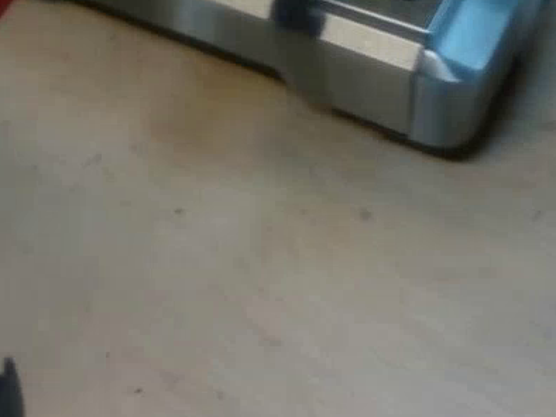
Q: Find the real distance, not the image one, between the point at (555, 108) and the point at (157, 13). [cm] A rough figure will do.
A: That's roughly 19 cm.
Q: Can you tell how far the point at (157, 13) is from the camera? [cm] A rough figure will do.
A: Maybe 41 cm.
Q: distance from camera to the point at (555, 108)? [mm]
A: That's 378 mm.
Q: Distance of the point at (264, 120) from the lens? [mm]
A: It's 405 mm away.
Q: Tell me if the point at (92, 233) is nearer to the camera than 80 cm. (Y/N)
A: Y
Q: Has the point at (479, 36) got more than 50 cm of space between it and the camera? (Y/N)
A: N
